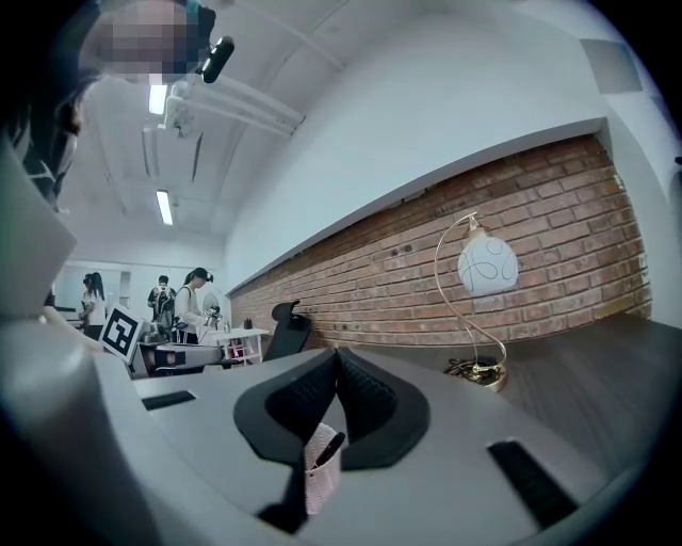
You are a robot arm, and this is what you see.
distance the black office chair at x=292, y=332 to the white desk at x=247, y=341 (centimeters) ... 92.0
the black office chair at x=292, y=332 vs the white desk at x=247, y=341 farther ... white desk
